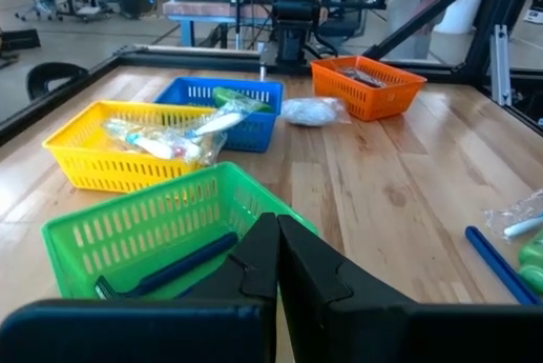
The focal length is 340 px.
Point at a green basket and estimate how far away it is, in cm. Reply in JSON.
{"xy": [118, 240], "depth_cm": 25.8}
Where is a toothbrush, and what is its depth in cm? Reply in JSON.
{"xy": [526, 225], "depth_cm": 31.2}
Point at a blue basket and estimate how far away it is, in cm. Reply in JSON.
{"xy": [187, 91], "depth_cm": 49.4}
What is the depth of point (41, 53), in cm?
332.3
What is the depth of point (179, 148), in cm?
29.6
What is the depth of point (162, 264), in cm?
27.2
